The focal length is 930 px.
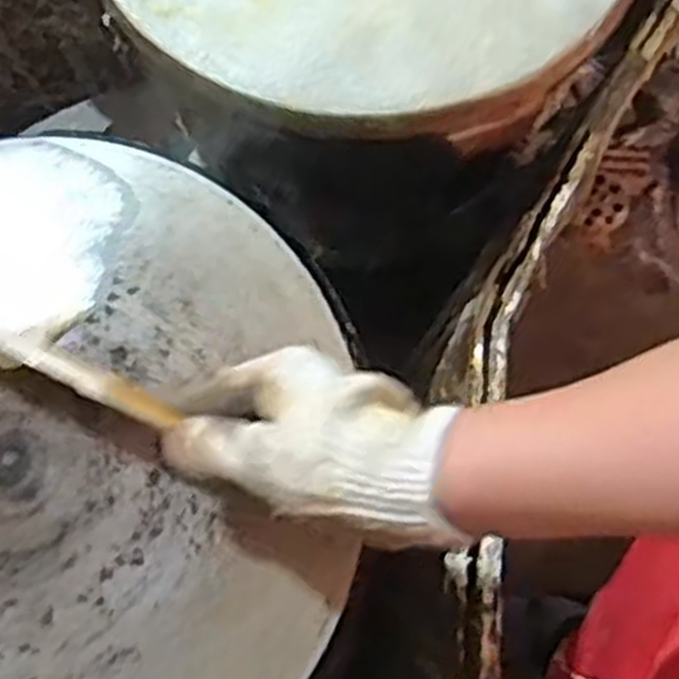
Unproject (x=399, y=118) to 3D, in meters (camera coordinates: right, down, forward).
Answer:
(0.036, -0.135, 0.558)

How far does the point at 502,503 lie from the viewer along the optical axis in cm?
39.5

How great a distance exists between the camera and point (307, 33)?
0.555 m

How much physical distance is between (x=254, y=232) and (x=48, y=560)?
0.215m

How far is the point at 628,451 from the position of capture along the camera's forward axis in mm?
373

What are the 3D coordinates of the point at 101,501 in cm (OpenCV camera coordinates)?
(-13.2, 8.7, 52.1)

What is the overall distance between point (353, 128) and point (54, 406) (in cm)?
24.2

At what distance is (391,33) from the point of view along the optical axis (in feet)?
1.844

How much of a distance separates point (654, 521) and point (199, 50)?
0.369 meters

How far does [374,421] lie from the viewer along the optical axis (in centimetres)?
41.5

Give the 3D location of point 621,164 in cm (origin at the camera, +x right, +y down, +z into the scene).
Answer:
(44.8, -28.2, 147.9)

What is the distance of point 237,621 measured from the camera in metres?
0.518

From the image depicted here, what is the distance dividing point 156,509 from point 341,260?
48.0cm

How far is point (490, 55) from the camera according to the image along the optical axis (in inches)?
22.17

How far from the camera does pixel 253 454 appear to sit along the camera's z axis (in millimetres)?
429

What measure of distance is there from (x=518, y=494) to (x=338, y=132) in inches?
10.62

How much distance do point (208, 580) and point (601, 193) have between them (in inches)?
41.94

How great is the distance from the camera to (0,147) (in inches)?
22.02
